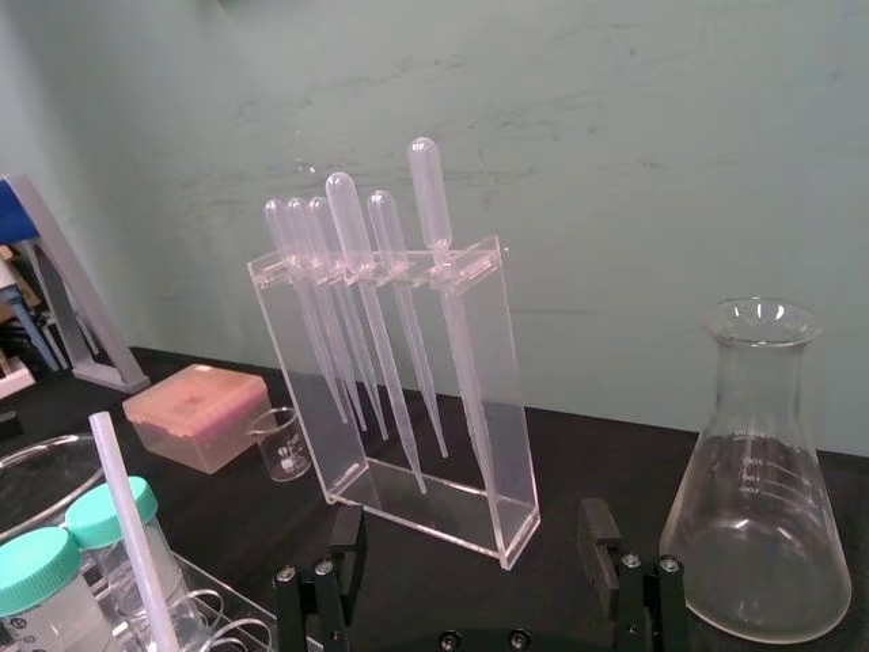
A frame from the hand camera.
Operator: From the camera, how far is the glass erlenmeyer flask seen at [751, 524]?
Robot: Roughly 23.2 cm
